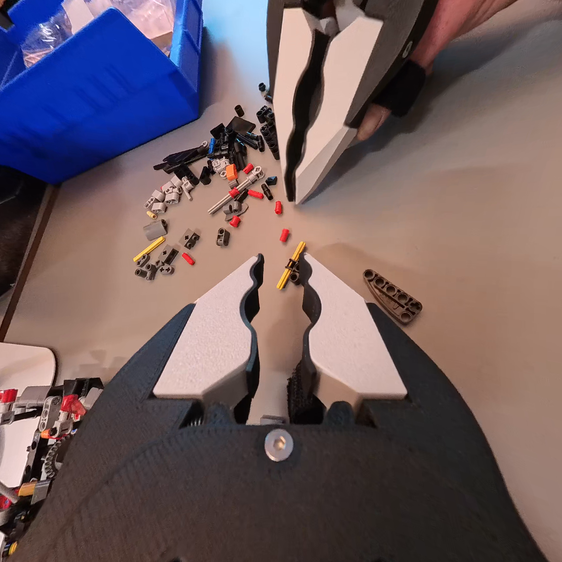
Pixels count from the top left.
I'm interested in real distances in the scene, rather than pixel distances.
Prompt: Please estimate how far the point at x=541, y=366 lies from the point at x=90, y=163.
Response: ~47.9 centimetres

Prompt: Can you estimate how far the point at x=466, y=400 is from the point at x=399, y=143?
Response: ~17.4 centimetres

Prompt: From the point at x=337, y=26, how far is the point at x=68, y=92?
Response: ~26.0 centimetres

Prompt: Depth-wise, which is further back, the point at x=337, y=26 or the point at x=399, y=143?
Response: the point at x=399, y=143

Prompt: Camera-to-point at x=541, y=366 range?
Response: ~11.7 centimetres

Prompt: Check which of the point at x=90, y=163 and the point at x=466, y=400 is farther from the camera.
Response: the point at x=90, y=163

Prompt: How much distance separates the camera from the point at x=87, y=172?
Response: ~33.1 centimetres

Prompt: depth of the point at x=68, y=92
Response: ~23.0 centimetres

